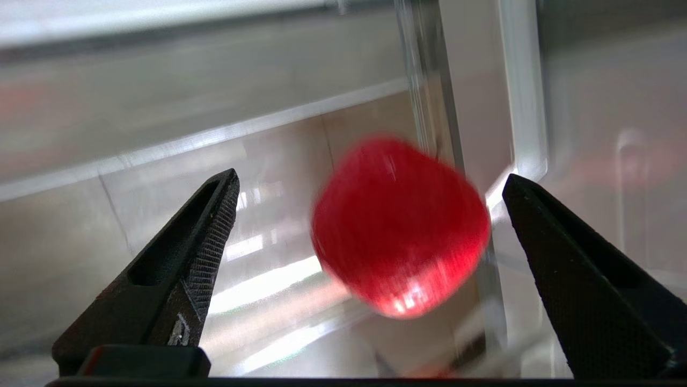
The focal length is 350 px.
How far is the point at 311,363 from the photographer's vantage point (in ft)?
3.76

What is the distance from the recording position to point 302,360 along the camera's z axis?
113.0 cm

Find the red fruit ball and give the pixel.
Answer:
[399, 228]

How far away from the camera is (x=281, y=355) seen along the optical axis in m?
1.10

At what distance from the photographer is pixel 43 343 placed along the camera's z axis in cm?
84.5

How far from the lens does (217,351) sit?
1019 millimetres
